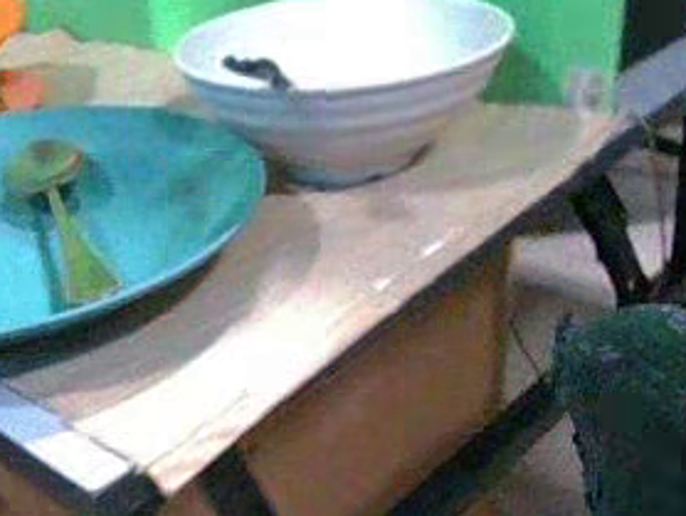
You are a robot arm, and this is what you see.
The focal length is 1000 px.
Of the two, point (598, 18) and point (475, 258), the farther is point (598, 18).
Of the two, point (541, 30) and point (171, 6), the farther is point (171, 6).
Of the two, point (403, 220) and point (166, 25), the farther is point (166, 25).
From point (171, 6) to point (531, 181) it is 0.308 m.
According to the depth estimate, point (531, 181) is 0.457 m from the camera.
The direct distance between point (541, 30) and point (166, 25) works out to 0.270 m.
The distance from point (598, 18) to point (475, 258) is 0.146 m.
